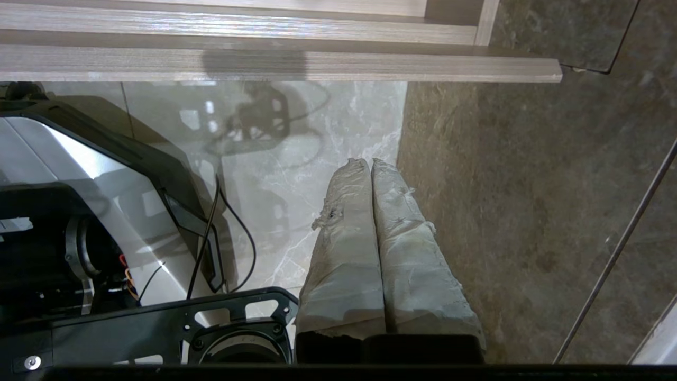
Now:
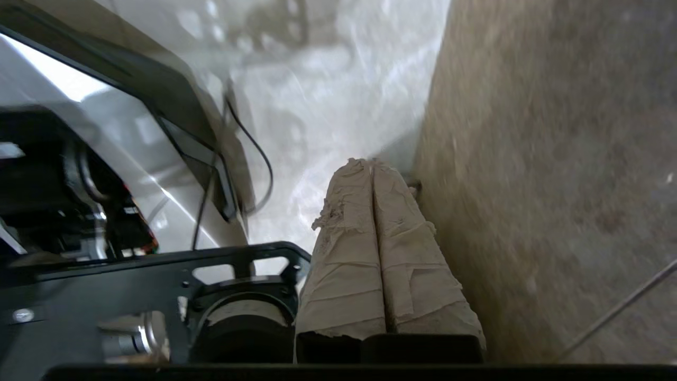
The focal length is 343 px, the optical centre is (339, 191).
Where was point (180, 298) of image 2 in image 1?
[182, 343]
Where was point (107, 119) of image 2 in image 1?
[117, 194]
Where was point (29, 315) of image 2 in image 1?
[38, 362]
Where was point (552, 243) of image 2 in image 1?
[509, 290]
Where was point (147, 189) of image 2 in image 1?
[143, 259]
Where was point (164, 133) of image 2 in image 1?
[164, 206]
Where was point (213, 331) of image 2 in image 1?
[215, 357]
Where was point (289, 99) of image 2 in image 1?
[271, 181]
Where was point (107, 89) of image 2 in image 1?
[120, 168]
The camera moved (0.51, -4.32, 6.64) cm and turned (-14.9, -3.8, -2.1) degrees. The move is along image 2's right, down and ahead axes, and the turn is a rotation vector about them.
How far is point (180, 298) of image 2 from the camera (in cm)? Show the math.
Same point in image 1: (182, 343)
Lens distortion: small
Without the rotation = (182, 343) rotated by (14.9, 3.8, 2.1) degrees = (215, 238)
Parallax in y = 238 - 298 = -60 px
Pixels from centre = 238 - 191 = 47 px
Depth = (focal length * move down - pixels from centre * move ahead) / parallax = (343 * (-4.32) - 47 * 6.64) / (-60) = (-1481.76 - 312.08) / (-60) = -1793.84 / (-60) = 29.9 cm
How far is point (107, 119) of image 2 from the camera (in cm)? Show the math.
Same point in image 1: (117, 194)
Lens distortion: small
Without the rotation = (117, 194) rotated by (14.9, 3.8, 2.1) degrees = (143, 97)
Parallax in x = 143 - 107 = 36 px
Pixels from centre = 143 - 339 = -196 px
Depth = (focal length * move right - pixels from centre * move ahead) / parallax = (343 * 0.51 - (-196) * 6.64) / 36 = (174.93 - (-1301.44)) / 36 = 1476.37 / 36 = 41.0 cm
